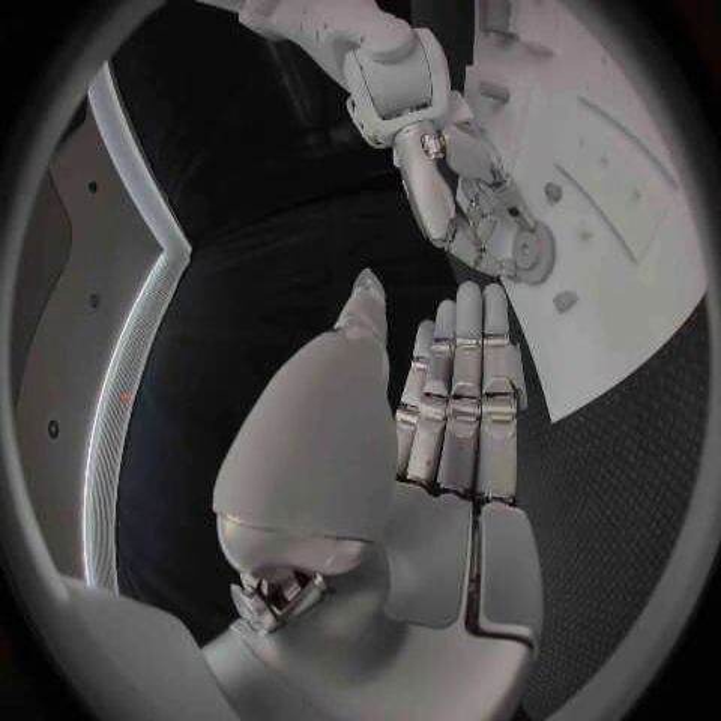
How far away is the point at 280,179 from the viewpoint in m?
1.134

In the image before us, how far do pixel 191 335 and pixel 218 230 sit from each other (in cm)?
85.5

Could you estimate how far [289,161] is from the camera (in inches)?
41.40

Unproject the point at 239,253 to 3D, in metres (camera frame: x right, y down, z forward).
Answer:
(-0.856, -0.593, 1.209)

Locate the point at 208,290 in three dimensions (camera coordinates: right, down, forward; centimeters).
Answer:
(-101.7, -36.5, 110.0)

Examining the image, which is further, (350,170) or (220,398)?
(350,170)

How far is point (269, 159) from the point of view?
102.0 centimetres

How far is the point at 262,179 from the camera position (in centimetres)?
111.1

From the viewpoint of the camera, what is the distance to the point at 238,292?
3.371 feet

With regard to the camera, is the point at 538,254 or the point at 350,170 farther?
the point at 350,170

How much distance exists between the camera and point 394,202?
1.187m

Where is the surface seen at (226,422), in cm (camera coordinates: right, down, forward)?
(-55.8, 20.3, 71.7)

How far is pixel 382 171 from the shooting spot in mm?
1157

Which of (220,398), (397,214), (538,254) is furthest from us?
(397,214)

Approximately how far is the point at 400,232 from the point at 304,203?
758 millimetres

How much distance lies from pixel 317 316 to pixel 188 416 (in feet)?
2.377

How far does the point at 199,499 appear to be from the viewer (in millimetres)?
596

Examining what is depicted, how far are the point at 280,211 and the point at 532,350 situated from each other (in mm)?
1634

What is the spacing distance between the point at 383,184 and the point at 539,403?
56.29 inches

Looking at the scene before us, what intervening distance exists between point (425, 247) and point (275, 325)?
31.17 inches

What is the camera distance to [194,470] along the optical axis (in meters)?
0.643

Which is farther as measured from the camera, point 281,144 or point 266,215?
point 266,215

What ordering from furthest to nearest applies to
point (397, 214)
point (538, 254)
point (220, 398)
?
point (397, 214)
point (220, 398)
point (538, 254)
